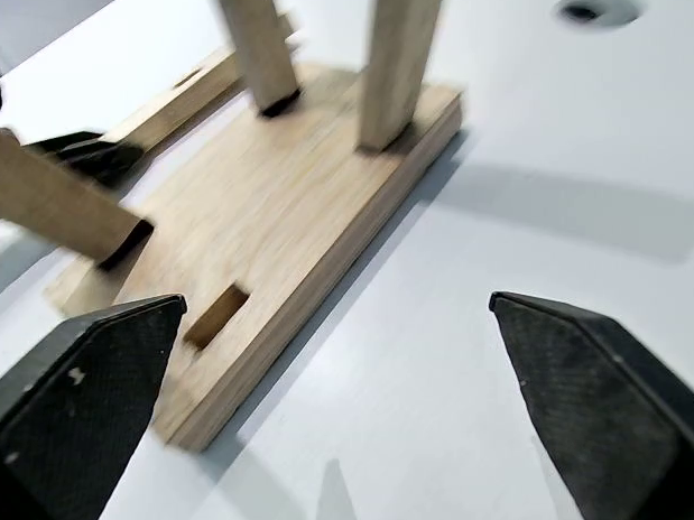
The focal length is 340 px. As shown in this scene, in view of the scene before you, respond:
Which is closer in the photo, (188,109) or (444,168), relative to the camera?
(444,168)

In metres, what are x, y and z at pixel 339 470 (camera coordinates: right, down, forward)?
(-0.003, 0.086, 0.134)

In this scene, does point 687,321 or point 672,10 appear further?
point 672,10

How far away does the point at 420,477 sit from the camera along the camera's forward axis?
127mm

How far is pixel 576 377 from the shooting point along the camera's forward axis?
0.063 m

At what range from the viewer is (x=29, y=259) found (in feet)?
0.836

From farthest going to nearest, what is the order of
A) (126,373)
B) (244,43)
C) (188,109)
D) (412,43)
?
(188,109)
(244,43)
(412,43)
(126,373)

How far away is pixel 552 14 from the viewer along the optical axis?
0.275 m

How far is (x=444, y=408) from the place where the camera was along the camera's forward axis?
0.139 m

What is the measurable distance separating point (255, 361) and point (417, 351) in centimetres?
7.4

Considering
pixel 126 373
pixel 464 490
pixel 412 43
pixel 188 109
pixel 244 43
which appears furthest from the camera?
pixel 188 109

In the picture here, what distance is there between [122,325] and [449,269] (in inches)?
5.65

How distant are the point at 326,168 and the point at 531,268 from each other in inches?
4.61

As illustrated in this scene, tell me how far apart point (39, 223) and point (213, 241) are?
3.08 inches

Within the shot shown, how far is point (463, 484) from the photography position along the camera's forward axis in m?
0.123

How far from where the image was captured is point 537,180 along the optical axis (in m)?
0.191

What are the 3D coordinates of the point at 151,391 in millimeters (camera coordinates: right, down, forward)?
(-47, 32, 79)

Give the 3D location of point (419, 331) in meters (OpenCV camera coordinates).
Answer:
(0.034, 0.034, 0.159)

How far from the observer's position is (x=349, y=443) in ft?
0.456

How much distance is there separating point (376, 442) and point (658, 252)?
152 mm

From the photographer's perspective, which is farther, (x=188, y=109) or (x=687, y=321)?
(x=188, y=109)

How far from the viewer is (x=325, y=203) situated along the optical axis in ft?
0.584

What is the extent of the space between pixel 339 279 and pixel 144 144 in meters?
0.216
